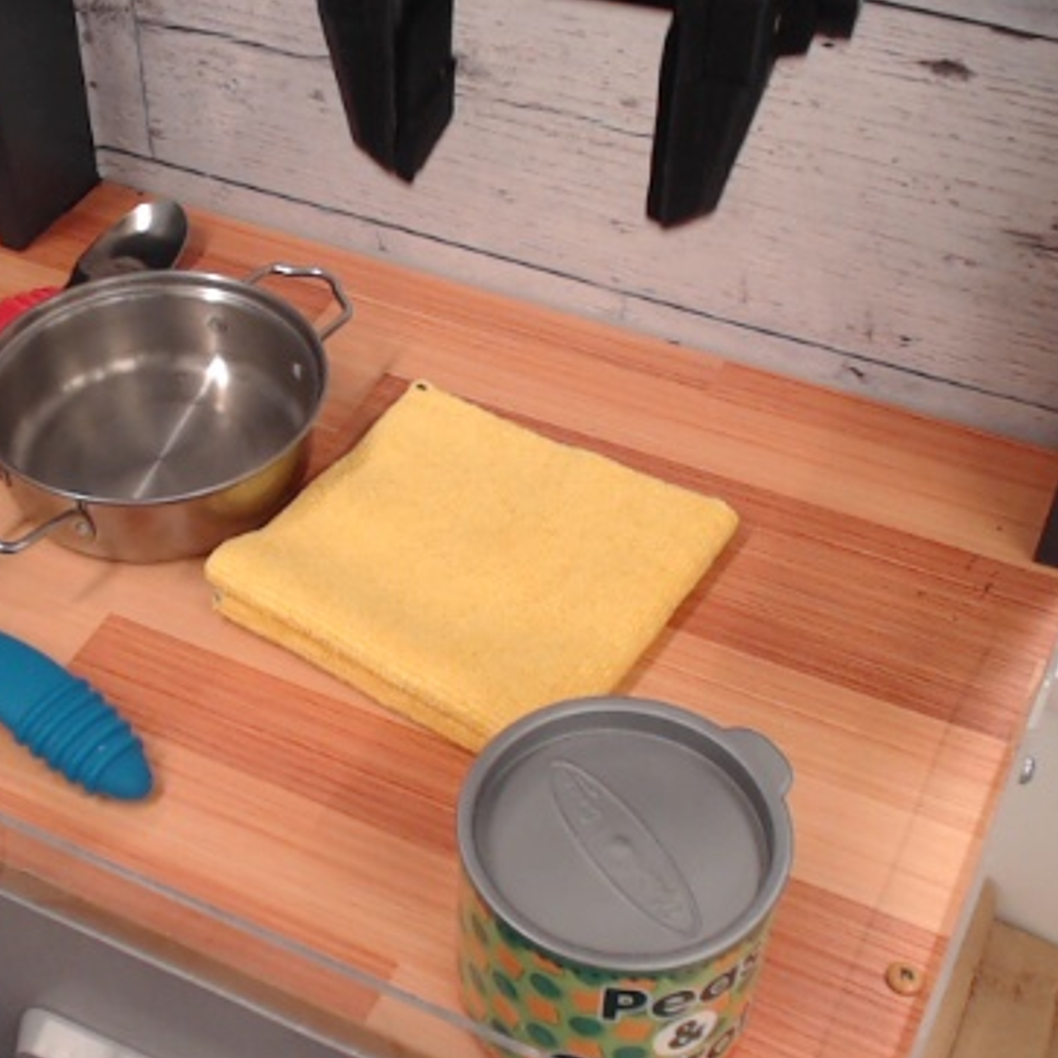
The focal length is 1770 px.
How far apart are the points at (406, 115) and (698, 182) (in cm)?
5.5
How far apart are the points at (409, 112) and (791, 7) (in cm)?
7.2
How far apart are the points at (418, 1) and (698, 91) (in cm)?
5.5
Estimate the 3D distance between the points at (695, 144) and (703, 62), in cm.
1.6
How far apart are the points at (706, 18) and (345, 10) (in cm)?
6.3
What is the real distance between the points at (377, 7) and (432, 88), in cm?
3.4
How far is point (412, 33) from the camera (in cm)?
31.5
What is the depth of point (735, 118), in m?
0.294
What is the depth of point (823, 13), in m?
0.285
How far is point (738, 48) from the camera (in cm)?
28.4
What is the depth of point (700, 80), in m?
0.291
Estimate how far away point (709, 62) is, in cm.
28.8
